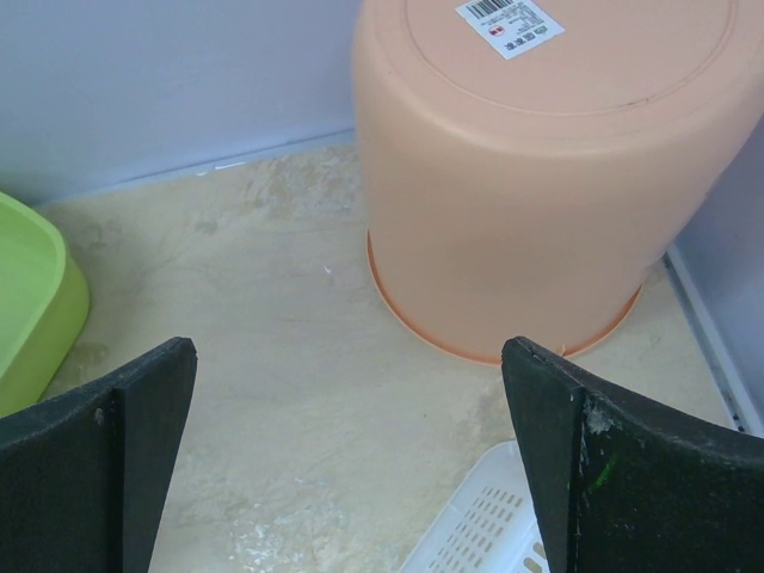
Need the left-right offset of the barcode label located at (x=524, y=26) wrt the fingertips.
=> Right by 82 millimeters.
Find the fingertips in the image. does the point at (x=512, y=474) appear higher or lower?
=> Lower.
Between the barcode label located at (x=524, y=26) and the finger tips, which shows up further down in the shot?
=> The finger tips.
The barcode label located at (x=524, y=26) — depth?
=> Roughly 239 millimeters.
